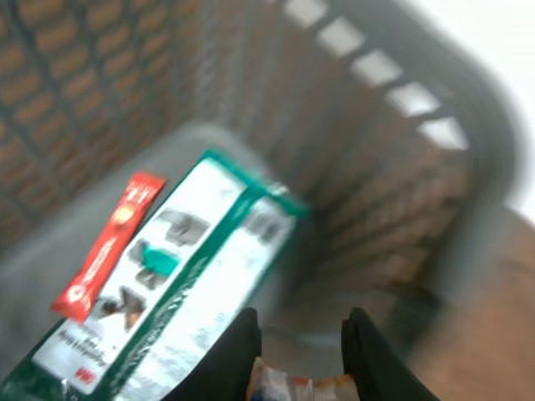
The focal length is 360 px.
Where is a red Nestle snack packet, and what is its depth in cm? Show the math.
Location: (71, 305)
Endpoints: (66, 316), (153, 176)
Apparent size = √((153 − 66)² + (316 − 176)²) = 165 px
Real size ≈ 16.1 cm
Distance = focal length × real size / apparent size = 360 × 16.1 / 165 = 35.1 cm
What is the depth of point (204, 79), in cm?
38.0
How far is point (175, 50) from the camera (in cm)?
32.5
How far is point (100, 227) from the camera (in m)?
0.37
